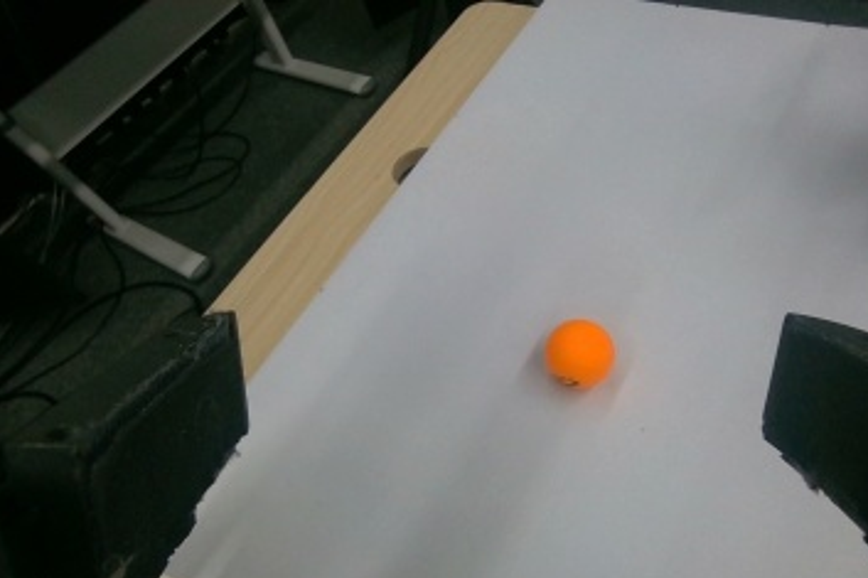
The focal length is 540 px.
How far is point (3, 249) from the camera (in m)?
1.10
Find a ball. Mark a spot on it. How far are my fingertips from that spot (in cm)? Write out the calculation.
Where the fingertips would meet: pixel (502, 330), depth: about 11.4 cm
Ball: pixel (579, 355), depth: about 30.1 cm
Ahead = object depth - fingertip depth = 30.1 - 11.4 = 18.7 cm
Right of the fingertips: about 5.9 cm
Down from the fingertips: about 2.6 cm
Distance = sqrt(ahead^2 + right^2 + down^2) = sqrt(18.7^2 + 5.9^2 + 2.6^2) = 19.8 cm
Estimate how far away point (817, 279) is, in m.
0.33
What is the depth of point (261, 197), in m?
1.50
